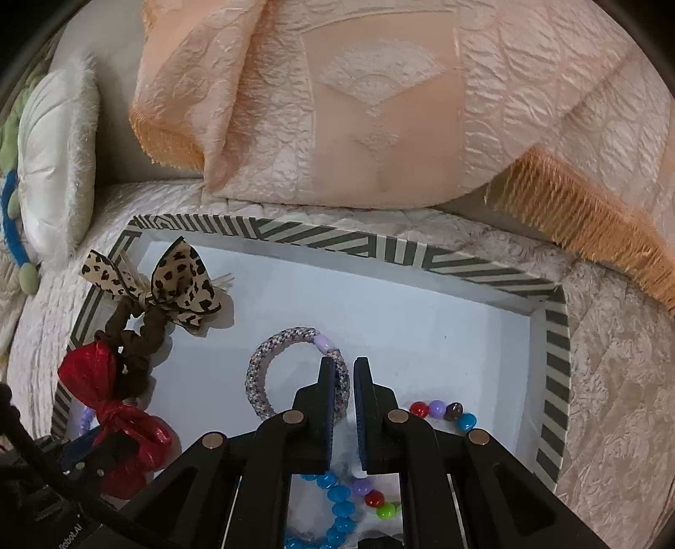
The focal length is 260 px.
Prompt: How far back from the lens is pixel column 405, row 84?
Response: 97 mm

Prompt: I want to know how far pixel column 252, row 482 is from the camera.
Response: 51 mm

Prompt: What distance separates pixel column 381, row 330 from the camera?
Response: 142 mm

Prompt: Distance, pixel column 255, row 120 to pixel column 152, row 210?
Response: 195 mm

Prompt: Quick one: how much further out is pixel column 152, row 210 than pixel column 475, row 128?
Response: 157 mm

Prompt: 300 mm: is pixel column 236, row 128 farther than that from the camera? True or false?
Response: false

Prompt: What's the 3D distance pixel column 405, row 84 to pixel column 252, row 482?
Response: 172 mm

